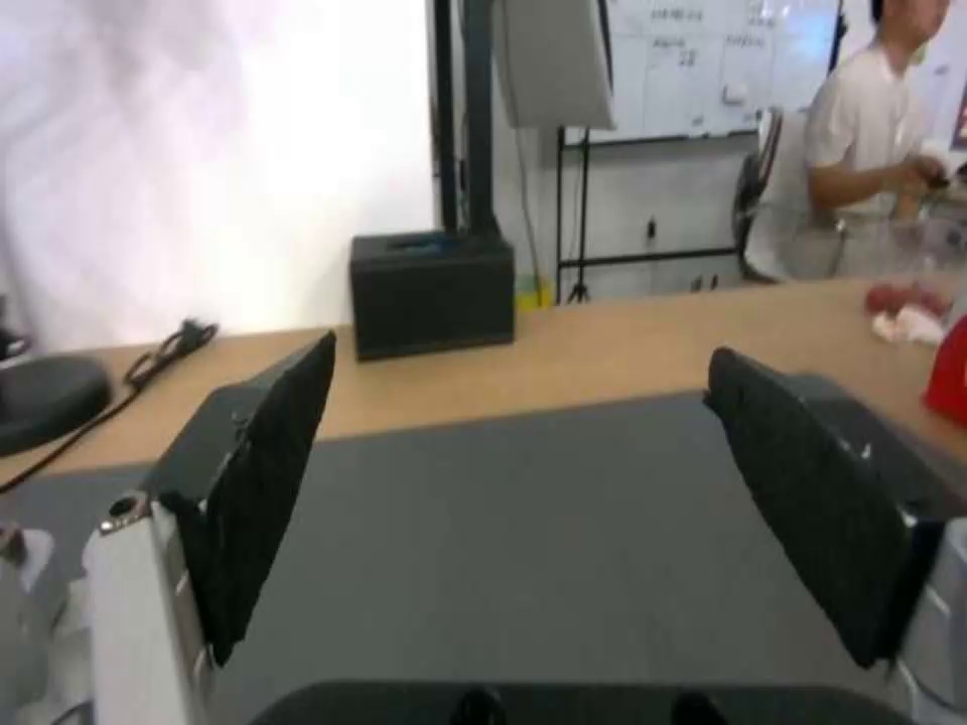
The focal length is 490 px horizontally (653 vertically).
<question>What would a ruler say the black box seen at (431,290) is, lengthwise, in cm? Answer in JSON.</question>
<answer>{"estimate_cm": 19.3}</answer>
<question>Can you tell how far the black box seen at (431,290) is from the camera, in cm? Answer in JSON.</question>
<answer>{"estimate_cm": 58.3}</answer>
